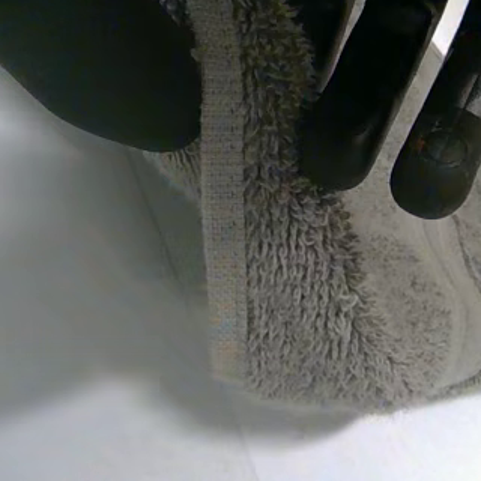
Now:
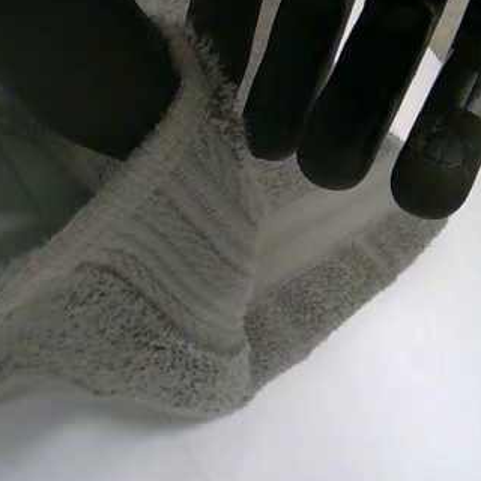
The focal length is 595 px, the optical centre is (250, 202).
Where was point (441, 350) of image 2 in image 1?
out of view
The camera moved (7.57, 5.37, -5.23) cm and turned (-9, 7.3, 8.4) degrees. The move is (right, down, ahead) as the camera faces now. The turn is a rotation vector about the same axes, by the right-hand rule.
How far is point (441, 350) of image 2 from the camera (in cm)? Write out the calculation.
Same point in image 1: out of view, so can't triangulate
Estimated depth: about 36.4 cm
